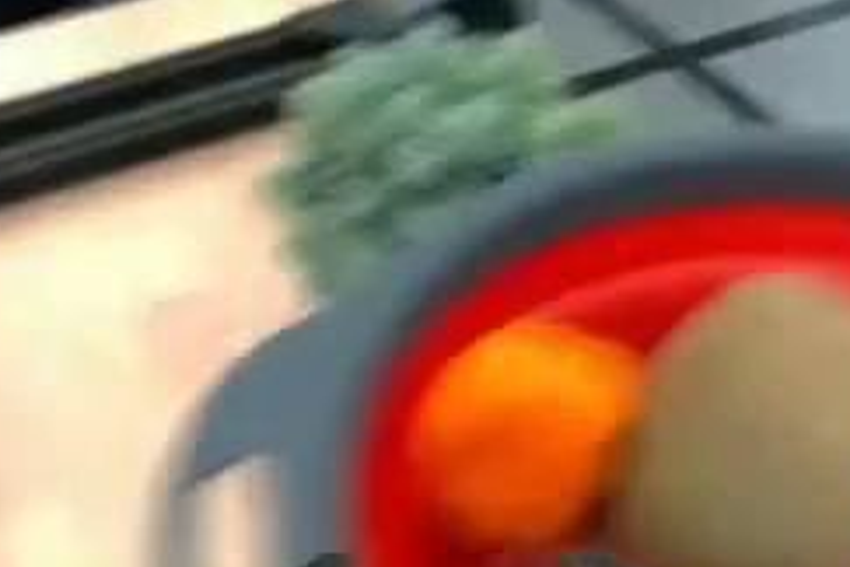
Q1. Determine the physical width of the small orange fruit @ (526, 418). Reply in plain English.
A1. In reality, the small orange fruit @ (526, 418) is 3.7 cm wide.

